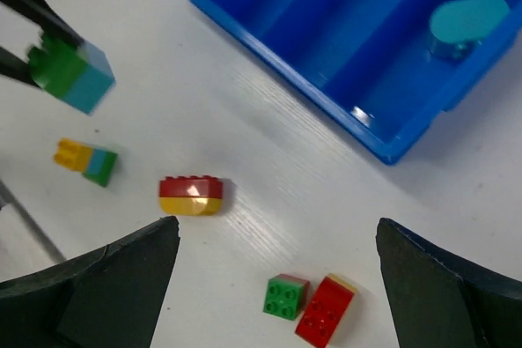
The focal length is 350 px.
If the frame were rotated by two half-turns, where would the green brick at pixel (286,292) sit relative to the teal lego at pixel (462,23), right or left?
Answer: left
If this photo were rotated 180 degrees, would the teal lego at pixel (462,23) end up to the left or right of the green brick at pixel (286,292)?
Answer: left
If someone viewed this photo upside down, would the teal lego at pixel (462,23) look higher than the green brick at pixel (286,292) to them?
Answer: no
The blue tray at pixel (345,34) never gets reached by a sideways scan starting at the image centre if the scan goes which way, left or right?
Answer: left
